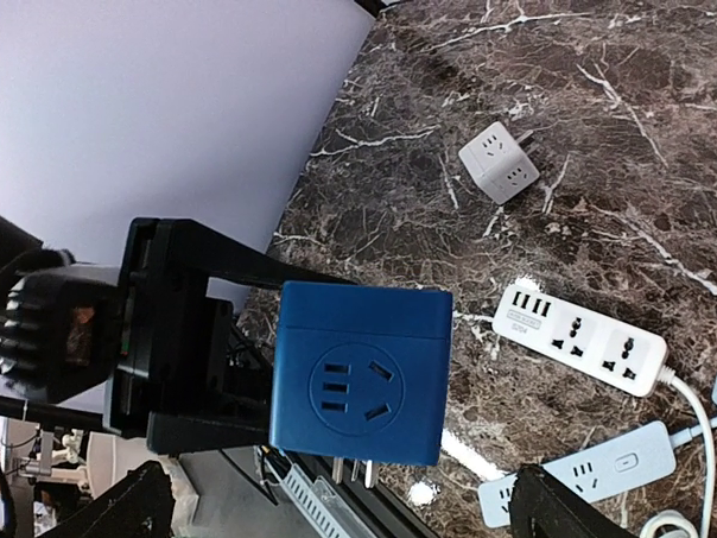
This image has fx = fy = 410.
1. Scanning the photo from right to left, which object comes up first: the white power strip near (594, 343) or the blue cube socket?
the white power strip
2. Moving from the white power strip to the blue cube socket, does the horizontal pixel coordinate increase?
no
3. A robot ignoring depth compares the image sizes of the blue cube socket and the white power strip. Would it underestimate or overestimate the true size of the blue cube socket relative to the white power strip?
overestimate
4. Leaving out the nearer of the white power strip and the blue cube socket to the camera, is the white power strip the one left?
yes
